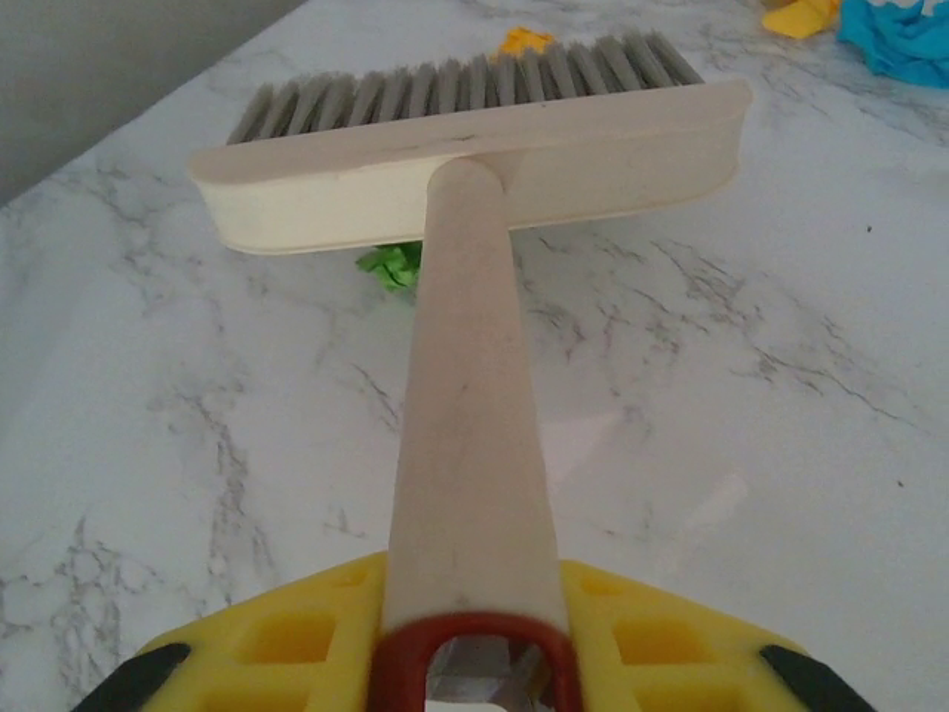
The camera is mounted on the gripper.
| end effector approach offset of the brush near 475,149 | 88 millimetres |
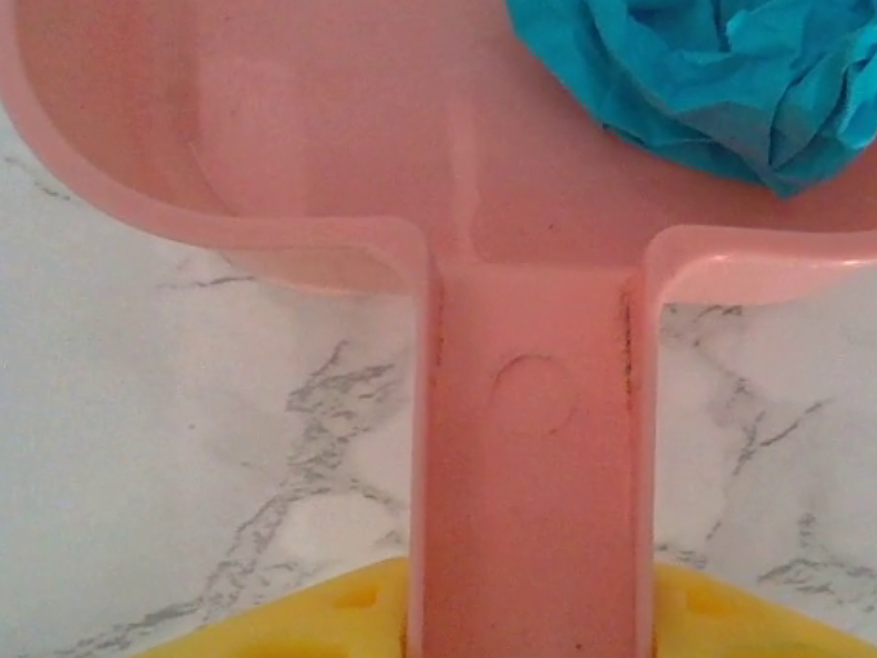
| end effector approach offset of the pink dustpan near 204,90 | 59 millimetres |
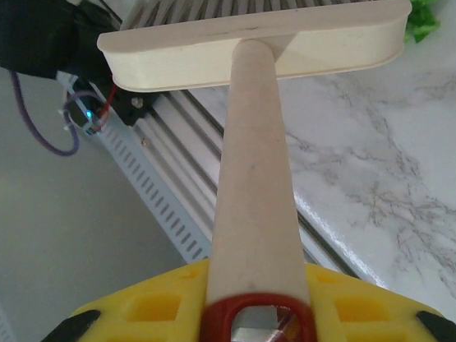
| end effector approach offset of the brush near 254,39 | 86 millimetres |
